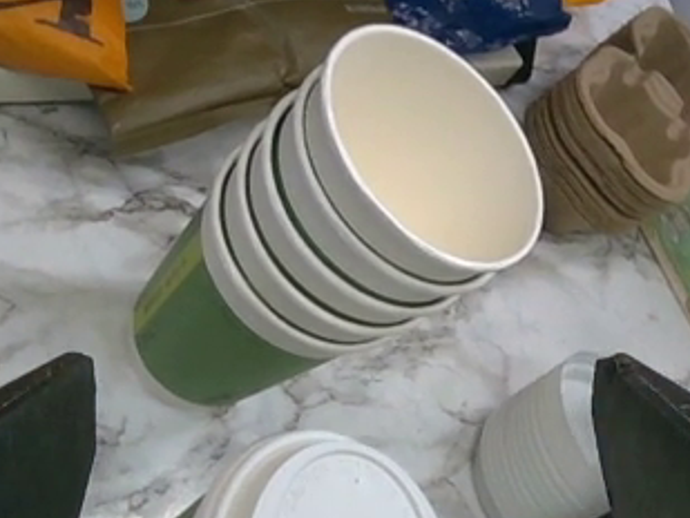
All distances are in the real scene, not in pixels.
* **the spot at (x=427, y=365) distance from the spot at (x=106, y=298):** 18 cm
* **depth separation the spot at (x=226, y=333) to the spot at (x=612, y=347):** 27 cm
* **the spot at (x=170, y=14) depth estimate:** 42 cm
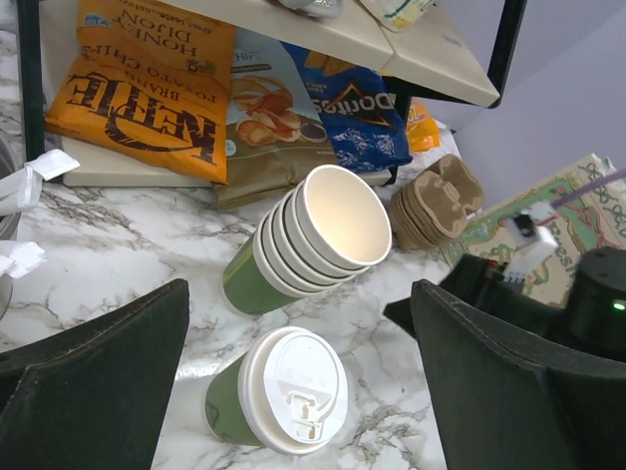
* **the spot at (x=390, y=120) distance from the spot at (x=119, y=59):** 37 cm
* **depth separation the spot at (x=289, y=380) to the spot at (x=433, y=114):** 68 cm
* **the spot at (x=119, y=59) depth estimate:** 37 cm
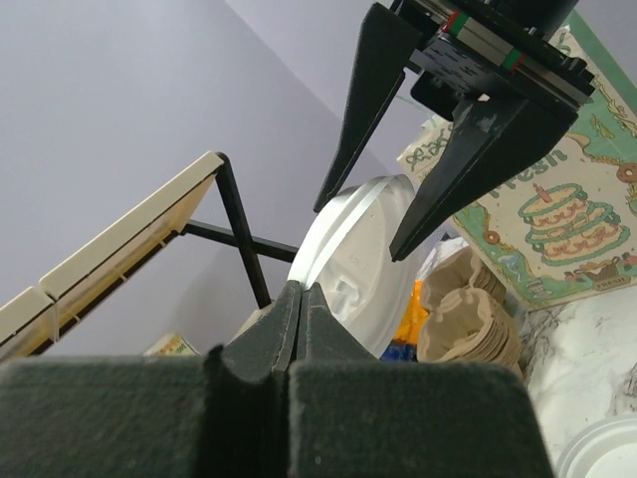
* **the spot at (x=330, y=233) distance from the spot at (x=391, y=209):** 3 cm
* **the spot at (x=374, y=231) depth estimate:** 16 cm
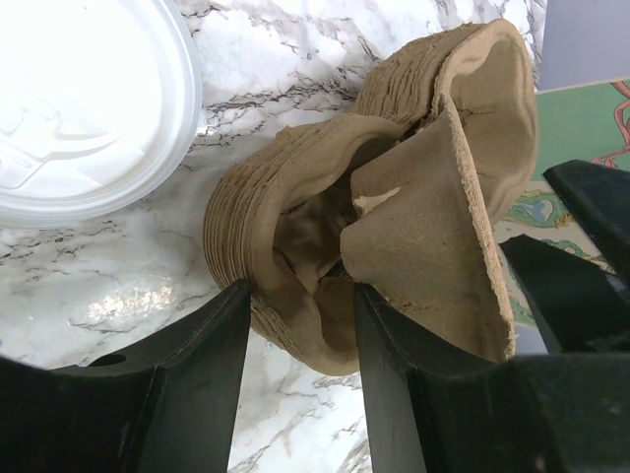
* **the spot at (x=401, y=248) distance from the spot at (x=580, y=200):** 7 cm
* **the spot at (x=401, y=248) depth estimate:** 13 cm
